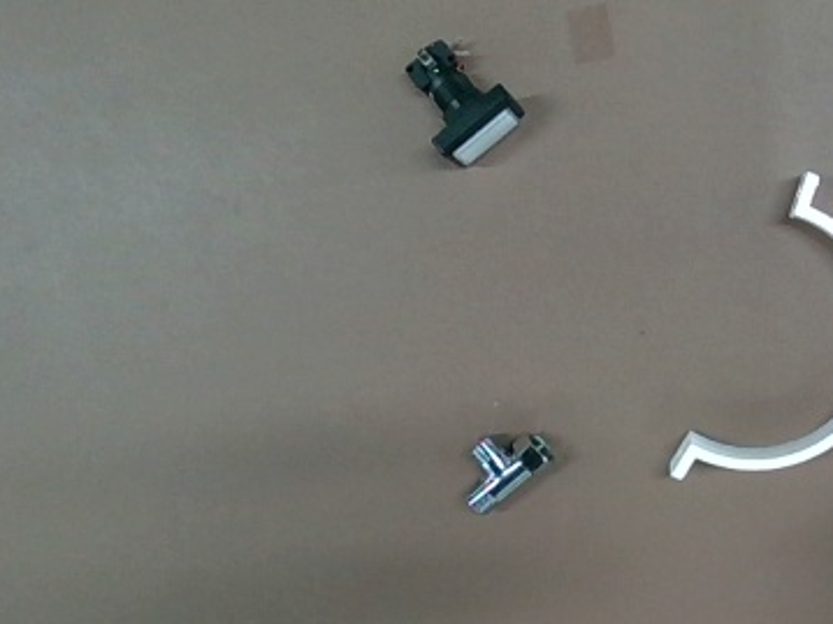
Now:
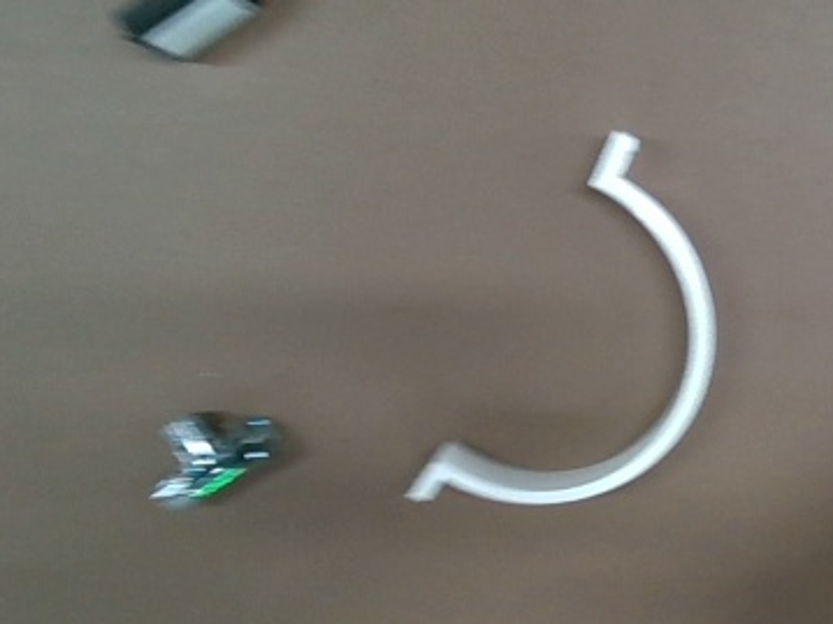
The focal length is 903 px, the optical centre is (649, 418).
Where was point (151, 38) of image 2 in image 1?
[448, 152]
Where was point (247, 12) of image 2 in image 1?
[514, 124]
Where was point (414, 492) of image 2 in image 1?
[671, 472]
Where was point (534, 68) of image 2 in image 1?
[733, 135]
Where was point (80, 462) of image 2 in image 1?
[399, 487]
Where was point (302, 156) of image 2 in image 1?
[562, 224]
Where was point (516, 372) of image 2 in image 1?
[738, 369]
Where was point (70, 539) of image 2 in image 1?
[393, 550]
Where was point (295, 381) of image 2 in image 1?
[566, 399]
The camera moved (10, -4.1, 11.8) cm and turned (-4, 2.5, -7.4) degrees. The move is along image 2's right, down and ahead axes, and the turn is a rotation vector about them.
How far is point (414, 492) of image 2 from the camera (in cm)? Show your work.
Match in image 1: (671, 472)
Lens distortion: small
With the camera's turn undone = (671, 472) rotated by (4, -2.5, 7.4) degrees = (629, 409)
Shift in x = 629 − 414 = 215 px
Pixels from centre = 629 − 649 = -20 px
Depth = (focal length × move right − pixels from centre × move ahead) ÷ shift = (903 × 10 − (-20) × 11.8) ÷ 215 = (9030 − (-236)) ÷ 215 = 9266 ÷ 215 = 43.1 cm
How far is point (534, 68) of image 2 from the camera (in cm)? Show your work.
Match in image 1: (733, 135)
Lens distortion: small
With the camera's turn undone = (733, 135) rotated by (4, -2.5, 7.4) degrees = (736, 77)
Shift in x = 736 − 534 = 202 px
Pixels from centre = 736 − 649 = 87 px
Depth = (focal length × move right − pixels from centre × move ahead) ÷ shift = (903 × 10 − 87 × 11.8) ÷ 202 = (9030 − 1026.6) ÷ 202 = 8003.4 ÷ 202 = 39.6 cm
